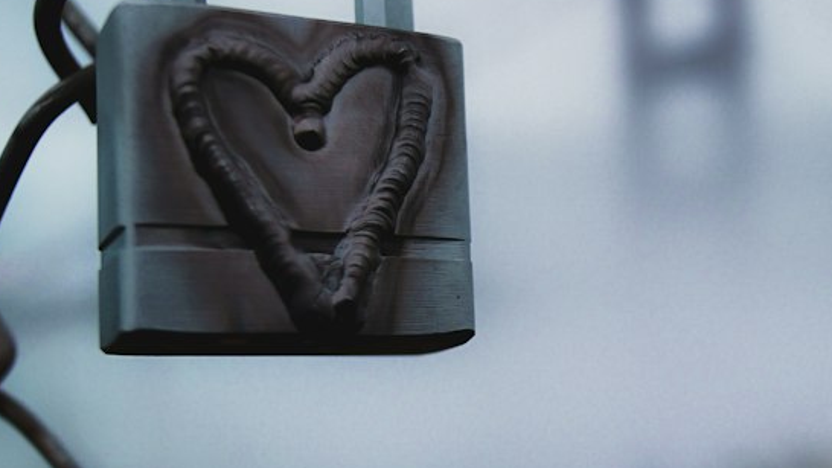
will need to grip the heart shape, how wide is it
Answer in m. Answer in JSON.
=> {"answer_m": 0.03}
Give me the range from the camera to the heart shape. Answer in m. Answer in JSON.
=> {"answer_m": 0.21}
